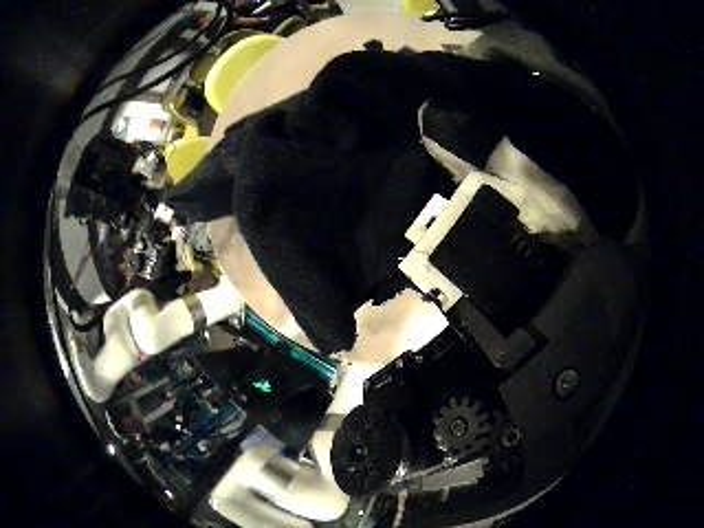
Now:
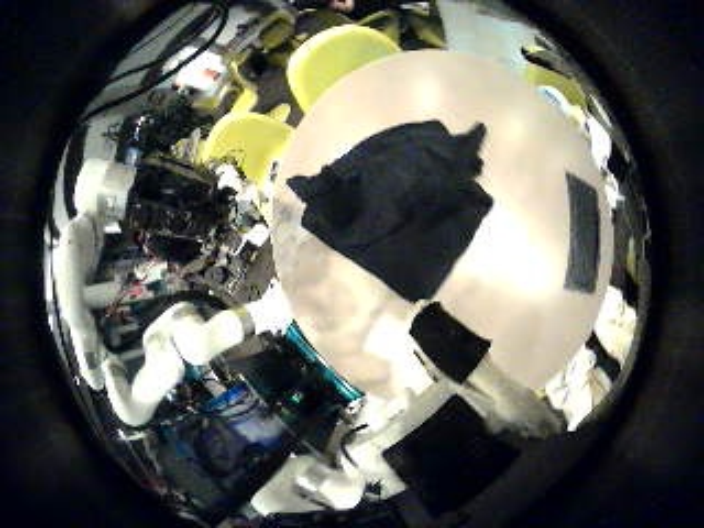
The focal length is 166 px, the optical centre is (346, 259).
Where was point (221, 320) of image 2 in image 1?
[173, 308]
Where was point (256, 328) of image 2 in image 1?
[206, 313]
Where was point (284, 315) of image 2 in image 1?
[235, 299]
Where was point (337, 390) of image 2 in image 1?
[309, 368]
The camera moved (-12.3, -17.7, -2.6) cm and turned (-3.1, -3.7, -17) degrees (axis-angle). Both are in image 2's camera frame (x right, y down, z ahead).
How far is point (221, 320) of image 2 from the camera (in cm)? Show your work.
Same point in image 1: (173, 308)
Lens distortion: too large to triangulate
Estimated depth ~ 33.4 cm
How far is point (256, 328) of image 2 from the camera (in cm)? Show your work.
Same point in image 1: (206, 313)
Lens distortion: too large to triangulate
Estimated depth ~ 40.0 cm
